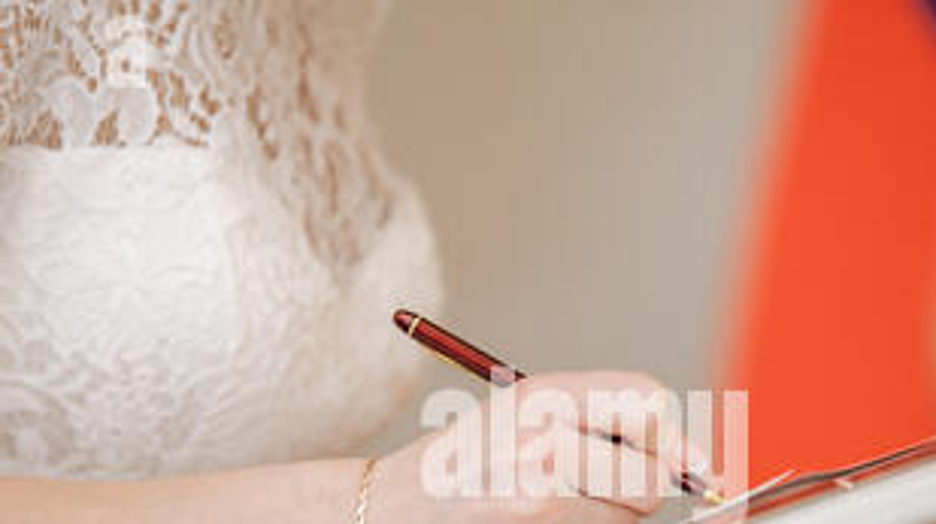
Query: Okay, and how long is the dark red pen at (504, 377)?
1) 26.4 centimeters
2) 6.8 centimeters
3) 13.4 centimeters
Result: 3
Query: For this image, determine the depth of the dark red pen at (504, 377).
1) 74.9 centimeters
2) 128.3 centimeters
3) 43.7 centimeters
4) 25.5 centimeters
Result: 1
